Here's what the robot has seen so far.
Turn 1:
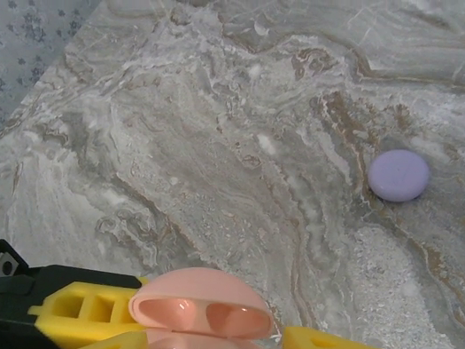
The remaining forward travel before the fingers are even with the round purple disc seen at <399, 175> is 21.9 centimeters.
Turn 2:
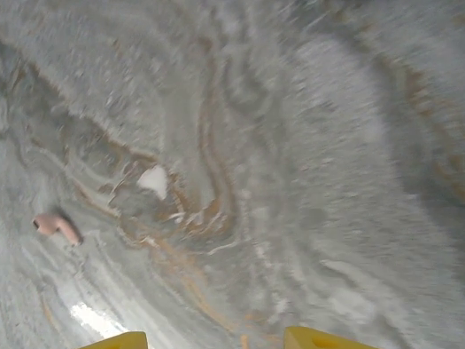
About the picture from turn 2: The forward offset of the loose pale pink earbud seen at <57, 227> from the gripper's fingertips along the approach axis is 12.8 centimeters.
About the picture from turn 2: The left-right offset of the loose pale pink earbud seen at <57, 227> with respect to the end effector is 10.1 centimeters to the left.
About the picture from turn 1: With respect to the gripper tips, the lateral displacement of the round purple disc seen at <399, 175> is 16.3 centimeters to the right.
